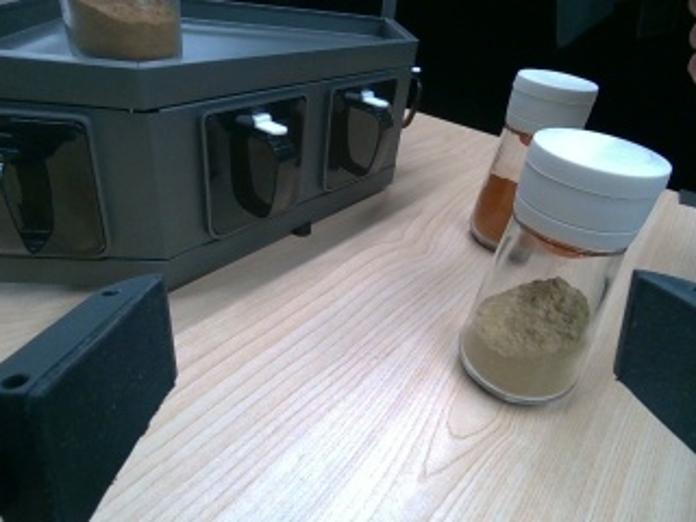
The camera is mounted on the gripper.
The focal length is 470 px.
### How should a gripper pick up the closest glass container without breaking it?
Grip its sides gently, keeping it upright

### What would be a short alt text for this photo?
Gripper facing powder-filled jars beside a dark rack

### in the picture how much farther away the surface at (279, 216) is than the surface at (670, 368)
Report lengths in mm. Digits only.
292

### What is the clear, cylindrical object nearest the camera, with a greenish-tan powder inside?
A spice jar

